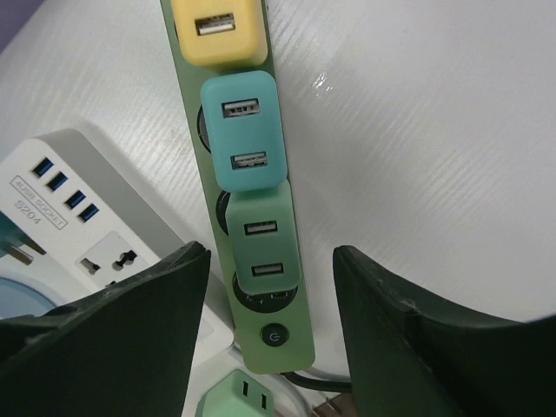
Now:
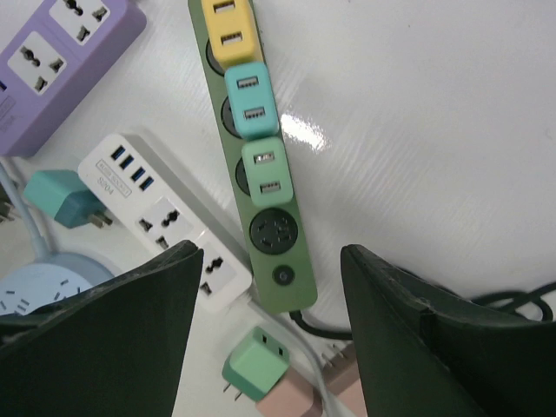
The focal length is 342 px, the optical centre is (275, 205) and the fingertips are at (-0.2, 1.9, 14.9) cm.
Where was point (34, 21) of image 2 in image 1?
out of view
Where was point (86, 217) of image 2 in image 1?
[5, 249]
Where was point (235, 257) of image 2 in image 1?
[213, 311]
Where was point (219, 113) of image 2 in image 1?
[194, 121]
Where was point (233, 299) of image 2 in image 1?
[209, 357]
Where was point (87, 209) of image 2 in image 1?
[5, 240]
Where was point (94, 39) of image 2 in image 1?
out of view
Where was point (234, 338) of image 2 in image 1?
[211, 378]
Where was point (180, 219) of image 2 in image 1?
[138, 261]
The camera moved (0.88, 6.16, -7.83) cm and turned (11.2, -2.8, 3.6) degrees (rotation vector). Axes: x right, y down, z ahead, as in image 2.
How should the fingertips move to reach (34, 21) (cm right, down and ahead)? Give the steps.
Same point in image 1: out of view, so can't triangulate
Depth ≈ 24.2 cm
Right of the camera ≈ -17.3 cm
Down from the camera ≈ -13.2 cm
Offset = (right, down, depth) - fingertips = (-17.3, -13.2, 24.2) - (-0.2, 1.9, 14.9) = (-17.1, -15.1, 9.3) cm
Between the fingers? no
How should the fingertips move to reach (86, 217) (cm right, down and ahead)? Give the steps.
Same point in image 1: (5, 249)
Lens distortion: small
Without the rotation = (5, 249) rotated by (-11.2, 2.8, -3.6) degrees = (24, 334)
Shift in y = 334 - 217 = 117 px
Pixels from centre = 334 - 205 = 129 px
Depth = (focal length * move down - pixels from centre * move ahead) / shift = (342 * 6.16 - 129 * (-7.83)) / 117 = (2106.72 - (-1010.07)) / 117 = 3116.79 / 117 = 26.6 cm
Right of the camera = (x - centre x) * depth / focal length = (86 - 275) * 26.6 / 342 = -14.7 cm
Down from the camera = (y - centre y) * depth / focal length = (217 - 205) * 26.6 / 342 = 0.9 cm
Offset = (right, down, depth) - fingertips = (-14.7, 0.9, 26.6) - (-0.2, 1.9, 14.9) = (-14.5, -1.0, 11.7) cm
Between the fingers? no
